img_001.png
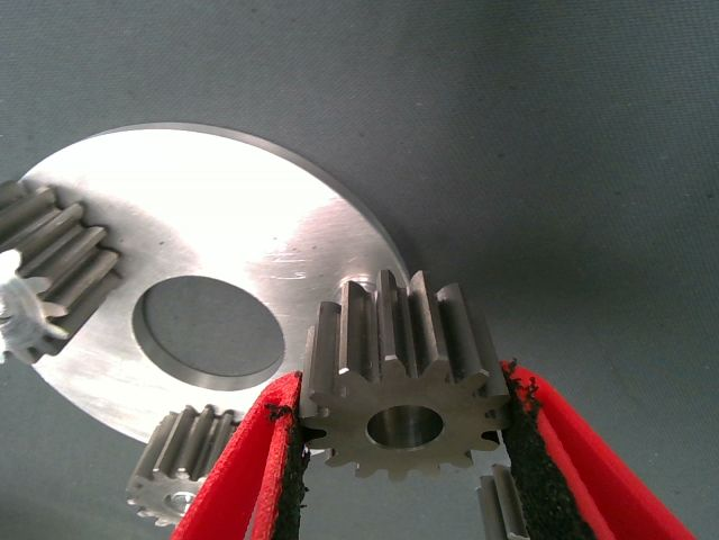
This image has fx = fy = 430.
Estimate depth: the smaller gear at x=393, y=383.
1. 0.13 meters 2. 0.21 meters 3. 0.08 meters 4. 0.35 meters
3
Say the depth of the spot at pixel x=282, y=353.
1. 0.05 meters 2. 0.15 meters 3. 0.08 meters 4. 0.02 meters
2
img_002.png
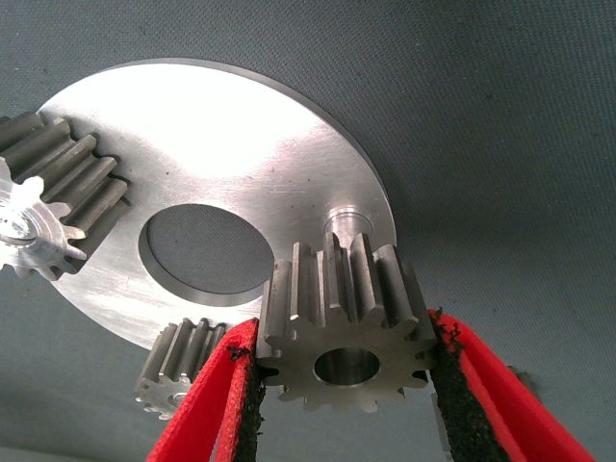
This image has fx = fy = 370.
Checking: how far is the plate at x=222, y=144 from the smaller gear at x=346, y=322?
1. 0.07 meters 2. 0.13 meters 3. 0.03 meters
1
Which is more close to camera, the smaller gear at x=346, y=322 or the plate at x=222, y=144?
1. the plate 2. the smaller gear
2
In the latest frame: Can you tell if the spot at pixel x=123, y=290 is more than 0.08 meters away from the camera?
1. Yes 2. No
1
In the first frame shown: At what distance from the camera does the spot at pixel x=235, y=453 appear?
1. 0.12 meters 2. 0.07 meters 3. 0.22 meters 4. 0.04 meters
2
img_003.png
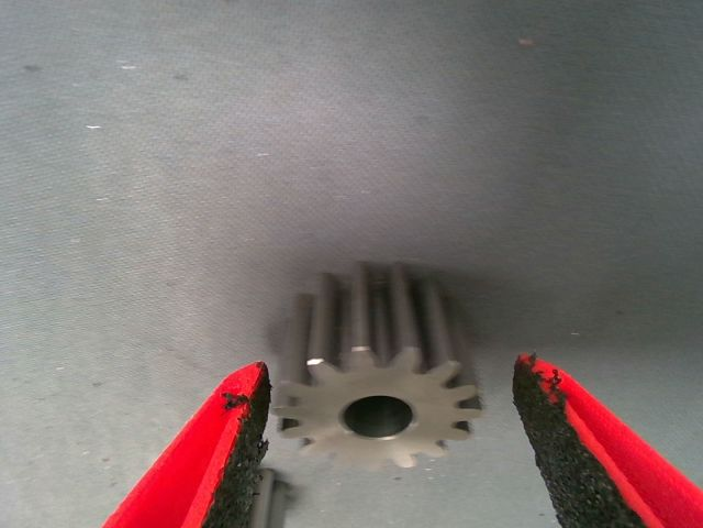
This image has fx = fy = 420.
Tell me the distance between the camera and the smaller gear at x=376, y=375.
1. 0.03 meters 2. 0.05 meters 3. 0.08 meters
3
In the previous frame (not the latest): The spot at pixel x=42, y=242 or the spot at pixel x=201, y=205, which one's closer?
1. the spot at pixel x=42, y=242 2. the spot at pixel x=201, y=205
1
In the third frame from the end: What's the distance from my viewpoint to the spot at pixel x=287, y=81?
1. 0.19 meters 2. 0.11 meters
2
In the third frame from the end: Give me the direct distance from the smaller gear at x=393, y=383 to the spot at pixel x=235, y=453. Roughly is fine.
0.03 meters
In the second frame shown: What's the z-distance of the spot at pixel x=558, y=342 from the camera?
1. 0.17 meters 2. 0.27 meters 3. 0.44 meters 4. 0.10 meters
1
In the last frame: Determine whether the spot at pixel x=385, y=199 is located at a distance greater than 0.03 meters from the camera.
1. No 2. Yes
2
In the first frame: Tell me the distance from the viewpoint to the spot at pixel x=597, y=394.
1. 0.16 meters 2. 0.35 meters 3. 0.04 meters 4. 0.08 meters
1
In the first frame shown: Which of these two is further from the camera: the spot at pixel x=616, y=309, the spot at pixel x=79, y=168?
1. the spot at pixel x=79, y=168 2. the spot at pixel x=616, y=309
2
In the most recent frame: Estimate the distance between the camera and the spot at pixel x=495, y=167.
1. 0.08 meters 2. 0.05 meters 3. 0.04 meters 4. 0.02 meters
1
